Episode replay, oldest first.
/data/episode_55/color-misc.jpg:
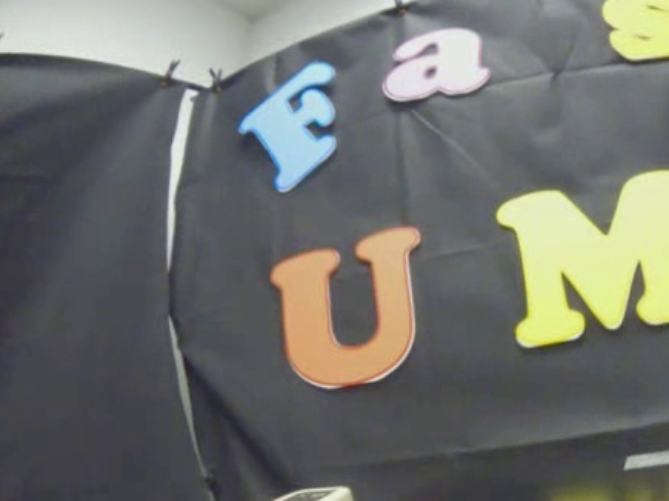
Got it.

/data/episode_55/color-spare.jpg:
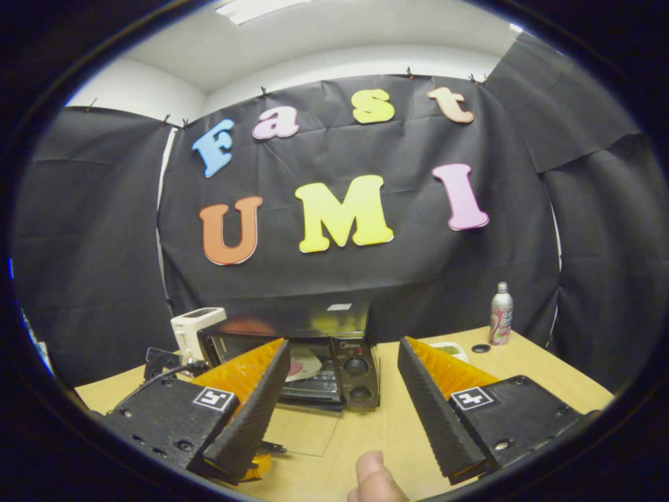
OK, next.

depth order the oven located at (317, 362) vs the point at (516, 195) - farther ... the point at (516, 195)
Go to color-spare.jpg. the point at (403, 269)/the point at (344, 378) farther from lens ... the point at (403, 269)
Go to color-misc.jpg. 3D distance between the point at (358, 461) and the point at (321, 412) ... 5.1 inches
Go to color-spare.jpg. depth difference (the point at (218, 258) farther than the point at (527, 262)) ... 9.5 inches
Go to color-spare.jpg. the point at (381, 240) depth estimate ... 31.7 inches
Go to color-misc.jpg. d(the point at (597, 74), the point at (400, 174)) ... 17.7 inches
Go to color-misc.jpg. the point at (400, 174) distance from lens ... 38.3 inches
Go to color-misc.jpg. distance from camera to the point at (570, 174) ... 31.8 inches
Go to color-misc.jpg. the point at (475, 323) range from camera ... 31.8 inches
